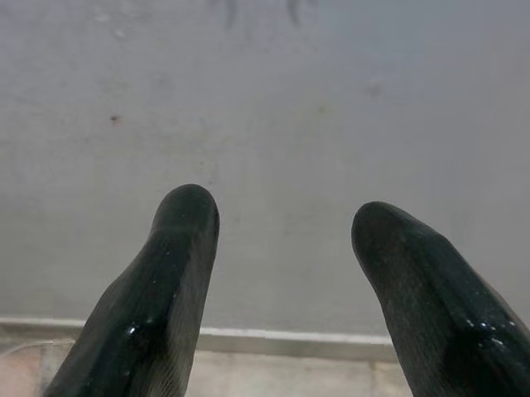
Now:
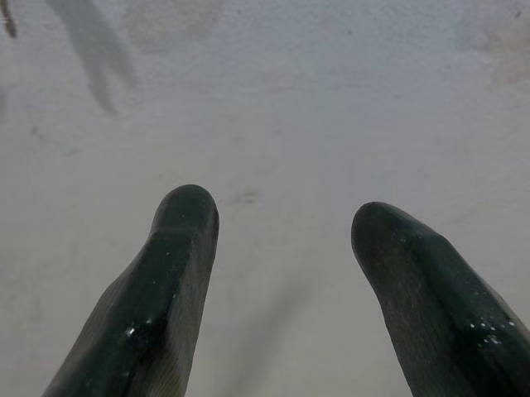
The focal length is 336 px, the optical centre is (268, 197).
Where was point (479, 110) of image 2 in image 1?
out of view
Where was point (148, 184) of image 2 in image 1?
[314, 90]
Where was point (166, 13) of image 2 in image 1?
out of view
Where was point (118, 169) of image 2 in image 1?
[297, 78]
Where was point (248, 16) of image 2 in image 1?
out of view
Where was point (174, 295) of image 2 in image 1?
on the gripper
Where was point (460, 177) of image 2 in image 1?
out of view
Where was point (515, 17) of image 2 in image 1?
out of view
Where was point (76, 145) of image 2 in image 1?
[276, 58]
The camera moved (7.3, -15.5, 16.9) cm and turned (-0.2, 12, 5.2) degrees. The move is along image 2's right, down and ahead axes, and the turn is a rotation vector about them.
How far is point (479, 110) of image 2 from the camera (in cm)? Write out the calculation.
Same point in image 1: out of view, so can't triangulate
Depth by eye ≈ 36.4 cm
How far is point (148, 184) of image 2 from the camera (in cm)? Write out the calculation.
Same point in image 1: (314, 90)
Lens distortion: small
Without the rotation = (314, 90) rotated by (0.2, -12, -5.2) degrees = (233, 89)
Parallax in y = 89 - 184 = -95 px
Pixels from centre = 89 - 197 = -108 px
Depth = (focal length × move down - pixels from centre × move ahead) / parallax = (336 × (-15.5) - (-108) × 16.9) / (-95) = (-5208 - (-1825.2)) / (-95) = -3382.8 / (-95) = 35.6 cm
